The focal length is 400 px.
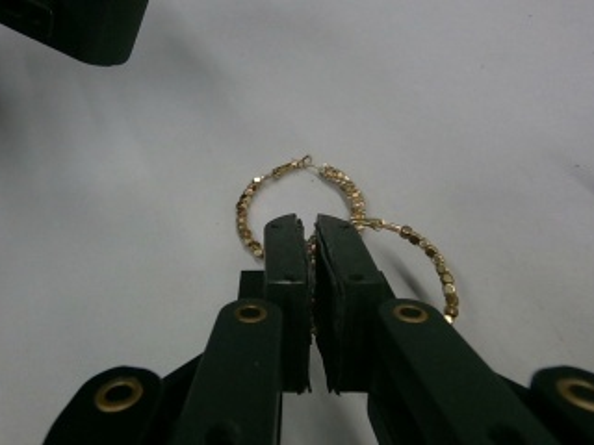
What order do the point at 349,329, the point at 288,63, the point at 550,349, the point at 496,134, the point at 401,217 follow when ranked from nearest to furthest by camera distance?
the point at 349,329
the point at 550,349
the point at 401,217
the point at 496,134
the point at 288,63

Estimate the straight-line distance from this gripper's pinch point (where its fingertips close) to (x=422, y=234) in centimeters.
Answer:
4.6

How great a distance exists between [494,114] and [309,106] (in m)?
0.074

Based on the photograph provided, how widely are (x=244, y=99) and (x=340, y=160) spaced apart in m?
0.054

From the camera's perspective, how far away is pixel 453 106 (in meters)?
0.169

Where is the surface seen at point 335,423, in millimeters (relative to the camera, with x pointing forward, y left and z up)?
(105, -10, -52)

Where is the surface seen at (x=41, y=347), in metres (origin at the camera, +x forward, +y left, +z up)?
(0.116, 0.077, -0.038)

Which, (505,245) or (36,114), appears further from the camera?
(36,114)

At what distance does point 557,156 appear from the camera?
153mm

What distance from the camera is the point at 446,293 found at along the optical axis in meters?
0.123

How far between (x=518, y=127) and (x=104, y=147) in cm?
16.5

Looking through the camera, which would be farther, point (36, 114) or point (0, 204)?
point (36, 114)

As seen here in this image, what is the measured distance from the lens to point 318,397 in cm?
10.7

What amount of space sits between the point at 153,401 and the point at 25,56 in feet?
0.715

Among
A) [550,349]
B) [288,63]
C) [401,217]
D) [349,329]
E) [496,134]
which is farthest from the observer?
[288,63]

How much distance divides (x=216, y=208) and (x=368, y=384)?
8.8cm

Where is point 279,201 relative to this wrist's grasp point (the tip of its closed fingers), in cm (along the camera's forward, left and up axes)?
(3.1, 0.8, 1.4)

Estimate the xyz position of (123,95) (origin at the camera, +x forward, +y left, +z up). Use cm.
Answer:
(17.8, 7.9, 5.8)

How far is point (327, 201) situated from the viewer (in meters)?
0.144

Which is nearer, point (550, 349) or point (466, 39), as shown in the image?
point (550, 349)

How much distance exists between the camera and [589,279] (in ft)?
0.416

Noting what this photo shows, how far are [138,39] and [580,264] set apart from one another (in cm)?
21.2

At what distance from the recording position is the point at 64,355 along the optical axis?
115 millimetres

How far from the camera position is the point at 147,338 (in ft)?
0.386

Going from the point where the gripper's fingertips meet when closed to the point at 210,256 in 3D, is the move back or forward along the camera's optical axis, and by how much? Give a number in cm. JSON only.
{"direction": "forward", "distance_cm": 2.0}

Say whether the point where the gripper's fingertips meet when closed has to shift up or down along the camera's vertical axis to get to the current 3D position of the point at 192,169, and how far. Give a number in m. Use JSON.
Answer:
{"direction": "up", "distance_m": 0.027}

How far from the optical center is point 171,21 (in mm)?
210
